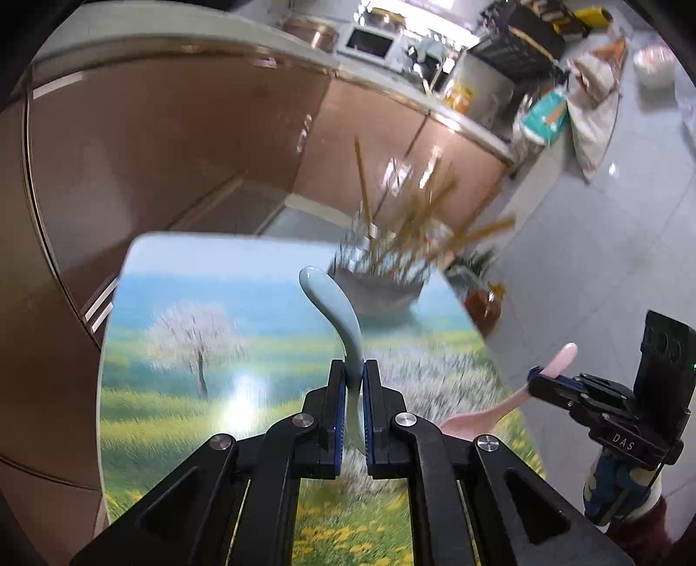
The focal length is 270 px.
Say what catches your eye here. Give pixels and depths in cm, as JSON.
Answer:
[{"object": "table", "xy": [174, 370], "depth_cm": 23.0}, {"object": "light blue ceramic spoon", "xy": [337, 311], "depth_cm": 8.9}, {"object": "pink spoon", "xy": [509, 403], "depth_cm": 15.6}]

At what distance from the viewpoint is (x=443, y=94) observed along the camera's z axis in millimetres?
1211

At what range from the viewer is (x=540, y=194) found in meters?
0.889

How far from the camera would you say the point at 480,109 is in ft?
3.924

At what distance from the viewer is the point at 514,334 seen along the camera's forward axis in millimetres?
882

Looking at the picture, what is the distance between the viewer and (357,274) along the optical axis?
1.080ft

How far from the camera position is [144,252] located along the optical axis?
0.298 metres

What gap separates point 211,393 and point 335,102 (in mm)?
1187

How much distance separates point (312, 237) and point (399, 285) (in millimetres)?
978

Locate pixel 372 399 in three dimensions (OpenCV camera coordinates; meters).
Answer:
(0.007, 0.036, 0.089)

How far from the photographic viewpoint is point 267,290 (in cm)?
35.3

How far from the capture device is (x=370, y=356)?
349 mm

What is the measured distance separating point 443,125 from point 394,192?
15.97 inches

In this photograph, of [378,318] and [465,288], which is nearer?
[378,318]

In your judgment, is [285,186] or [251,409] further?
[285,186]

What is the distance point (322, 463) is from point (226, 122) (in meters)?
0.580

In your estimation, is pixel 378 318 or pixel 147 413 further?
pixel 378 318

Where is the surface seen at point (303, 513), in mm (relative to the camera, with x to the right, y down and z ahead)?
(-47, 205, 190)
